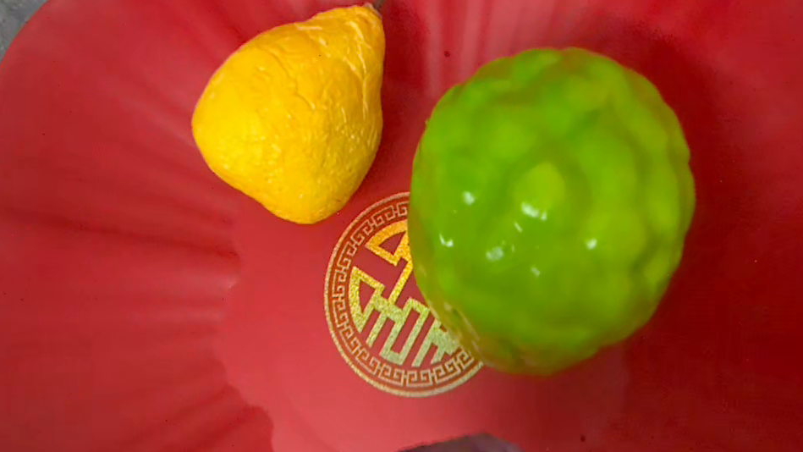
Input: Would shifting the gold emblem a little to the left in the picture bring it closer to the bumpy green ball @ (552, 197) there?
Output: no
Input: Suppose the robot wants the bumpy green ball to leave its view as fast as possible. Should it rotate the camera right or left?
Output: left
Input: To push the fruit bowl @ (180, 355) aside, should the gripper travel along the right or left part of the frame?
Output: left
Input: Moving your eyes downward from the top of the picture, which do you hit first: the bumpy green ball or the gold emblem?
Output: the bumpy green ball
